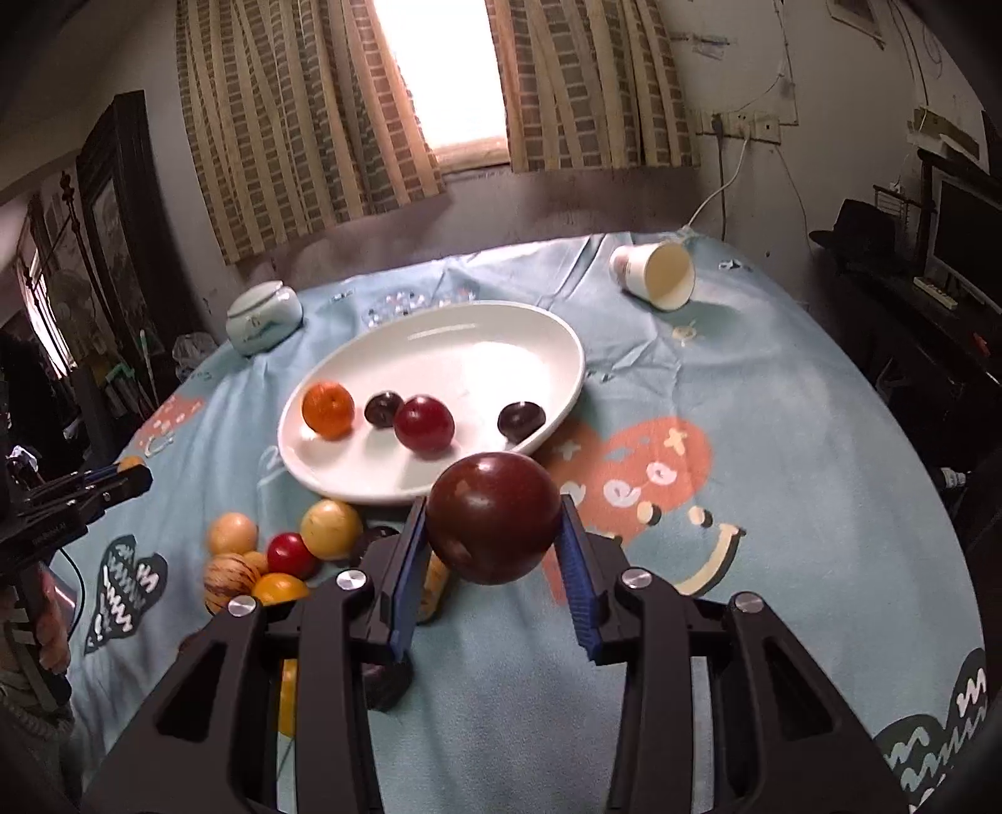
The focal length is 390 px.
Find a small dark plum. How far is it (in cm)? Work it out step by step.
Position in the image: (520, 419)
Endpoints: (502, 433), (538, 405)
Size in pixels = sqrt((538 - 502)^2 + (433 - 405)^2) = 46 px
Actual size ≈ 2.9 cm
Distance = focal length * actual size / size in pixels = 390 * 2.9 / 46 = 24.6 cm
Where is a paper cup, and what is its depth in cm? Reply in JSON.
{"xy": [655, 272], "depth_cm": 34.8}
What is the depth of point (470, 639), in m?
0.163
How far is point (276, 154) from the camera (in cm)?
88.8
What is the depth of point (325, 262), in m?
1.143
